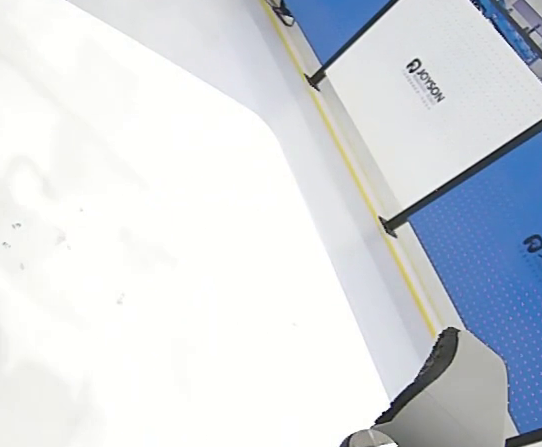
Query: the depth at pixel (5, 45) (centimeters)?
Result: 40.9 cm
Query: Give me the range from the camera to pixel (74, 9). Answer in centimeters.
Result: 53.6 cm
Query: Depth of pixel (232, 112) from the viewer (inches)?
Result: 27.0 in
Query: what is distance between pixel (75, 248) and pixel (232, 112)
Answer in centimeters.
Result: 40.0 cm
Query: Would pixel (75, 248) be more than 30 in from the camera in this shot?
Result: no
